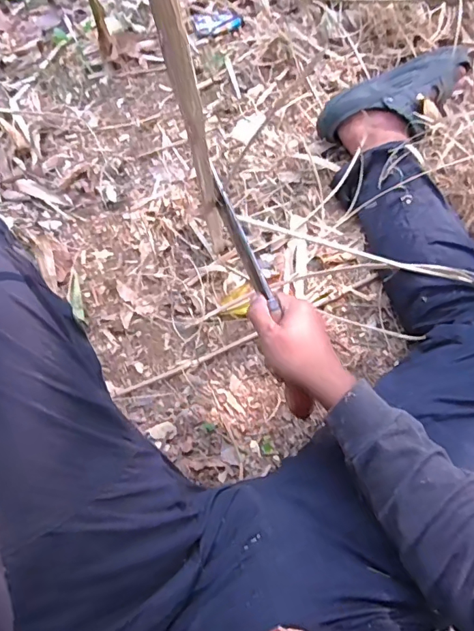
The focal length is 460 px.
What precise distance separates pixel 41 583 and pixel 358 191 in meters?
0.665

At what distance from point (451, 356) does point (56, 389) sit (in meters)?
0.456

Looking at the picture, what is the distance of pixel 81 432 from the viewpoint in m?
0.301

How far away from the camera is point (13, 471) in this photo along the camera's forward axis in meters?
0.259

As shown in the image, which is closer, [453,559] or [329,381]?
[453,559]

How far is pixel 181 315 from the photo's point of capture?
0.686 m

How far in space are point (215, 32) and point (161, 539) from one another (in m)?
0.913

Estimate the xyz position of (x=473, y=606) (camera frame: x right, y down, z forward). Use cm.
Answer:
(17.9, 22.0, 35.3)

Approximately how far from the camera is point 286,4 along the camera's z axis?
35.79 inches

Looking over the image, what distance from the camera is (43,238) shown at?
0.679m

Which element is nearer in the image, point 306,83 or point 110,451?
point 110,451

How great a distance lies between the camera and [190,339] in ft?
2.212

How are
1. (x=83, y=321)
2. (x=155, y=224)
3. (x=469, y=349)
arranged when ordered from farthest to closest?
(x=155, y=224), (x=83, y=321), (x=469, y=349)

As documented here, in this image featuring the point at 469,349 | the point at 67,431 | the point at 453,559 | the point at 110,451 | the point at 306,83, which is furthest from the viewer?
the point at 306,83

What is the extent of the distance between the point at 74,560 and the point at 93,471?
5.5 centimetres

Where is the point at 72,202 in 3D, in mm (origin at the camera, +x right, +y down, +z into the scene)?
(-258, -178, 709)

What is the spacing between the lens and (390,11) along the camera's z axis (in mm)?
834

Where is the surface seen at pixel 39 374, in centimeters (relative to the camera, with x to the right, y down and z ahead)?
(-11.7, 3.5, 26.7)

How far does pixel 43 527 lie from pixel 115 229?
525 millimetres

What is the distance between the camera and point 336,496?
18.27 inches

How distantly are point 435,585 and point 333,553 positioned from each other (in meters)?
0.083

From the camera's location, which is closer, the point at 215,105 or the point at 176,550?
the point at 176,550

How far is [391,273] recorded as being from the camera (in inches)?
25.45
